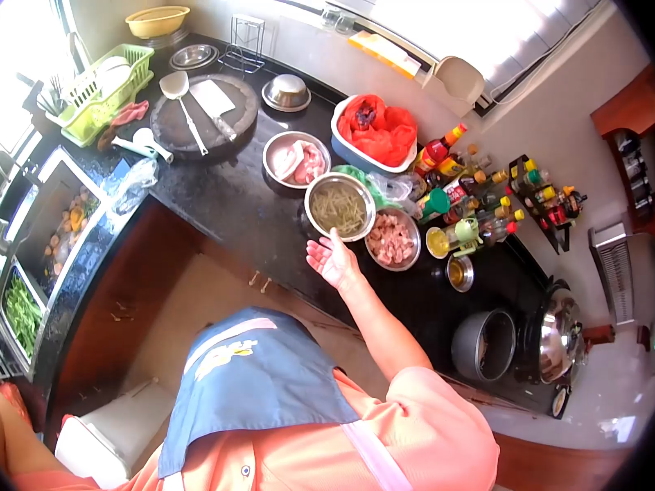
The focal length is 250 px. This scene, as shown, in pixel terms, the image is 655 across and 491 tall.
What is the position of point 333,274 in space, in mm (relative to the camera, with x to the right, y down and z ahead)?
(13, 61, 536)

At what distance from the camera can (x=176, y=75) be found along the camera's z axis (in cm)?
55.0

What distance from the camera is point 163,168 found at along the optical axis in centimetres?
58.8

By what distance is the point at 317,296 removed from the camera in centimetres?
63.8

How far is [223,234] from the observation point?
23.59 inches

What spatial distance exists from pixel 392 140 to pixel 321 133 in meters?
0.294

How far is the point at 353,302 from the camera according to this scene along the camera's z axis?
496 mm

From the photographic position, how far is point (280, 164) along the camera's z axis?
66.7cm

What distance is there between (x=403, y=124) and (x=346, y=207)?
1.067ft

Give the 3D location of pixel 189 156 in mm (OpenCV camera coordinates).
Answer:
(-394, -256, 613)

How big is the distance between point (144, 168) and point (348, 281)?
24.58 inches

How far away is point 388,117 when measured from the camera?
72.2 centimetres

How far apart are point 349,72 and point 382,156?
1.068 ft

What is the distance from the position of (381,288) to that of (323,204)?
0.961 ft

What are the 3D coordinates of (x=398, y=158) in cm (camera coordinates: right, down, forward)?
(21.1, -25.1, 68.3)

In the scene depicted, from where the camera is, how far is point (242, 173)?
2.169 feet

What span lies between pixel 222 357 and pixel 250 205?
16.09 inches

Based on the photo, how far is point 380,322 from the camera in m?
0.460
